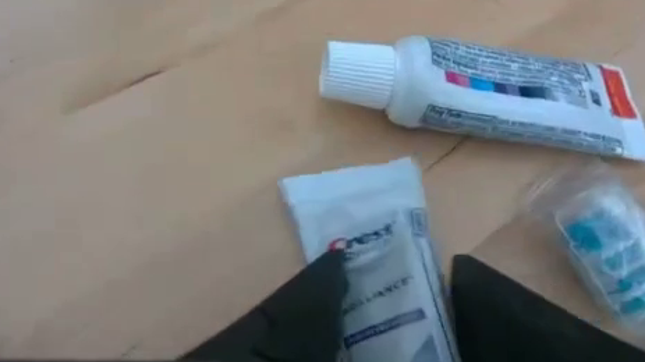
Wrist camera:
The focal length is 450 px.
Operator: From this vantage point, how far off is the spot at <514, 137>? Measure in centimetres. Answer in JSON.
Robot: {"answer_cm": 11.2}
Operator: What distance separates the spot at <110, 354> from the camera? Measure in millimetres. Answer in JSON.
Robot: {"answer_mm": 92}
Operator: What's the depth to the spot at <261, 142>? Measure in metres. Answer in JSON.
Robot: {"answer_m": 0.114}
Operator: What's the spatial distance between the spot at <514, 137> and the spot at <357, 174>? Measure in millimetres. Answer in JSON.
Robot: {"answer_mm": 43}
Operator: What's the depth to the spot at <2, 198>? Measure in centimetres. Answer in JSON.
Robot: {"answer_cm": 10.5}
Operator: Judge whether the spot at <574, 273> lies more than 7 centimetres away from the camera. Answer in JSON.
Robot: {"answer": true}
